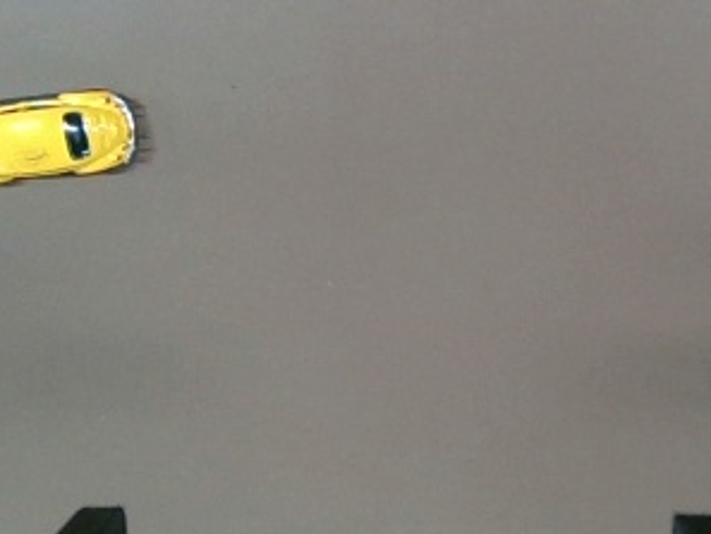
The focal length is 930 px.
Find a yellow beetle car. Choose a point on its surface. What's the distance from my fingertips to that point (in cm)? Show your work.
Where the fingertips would meet: at (407, 532), depth: about 16.4 cm
Yellow beetle car: at (61, 132), depth: about 49.9 cm
Forward = object depth - fingertip depth = 49.9 - 16.4 = 33.5 cm
Right of the fingertips: about -20.9 cm
Down from the fingertips: about -9.3 cm
Total distance = sqrt(forward^2 + right^2 + down^2) = sqrt(33.5^2 + (-20.9)^2 + (-9.3)^2) = 40.6 cm
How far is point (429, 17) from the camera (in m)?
0.508
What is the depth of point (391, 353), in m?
0.547
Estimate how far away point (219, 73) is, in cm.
52.1
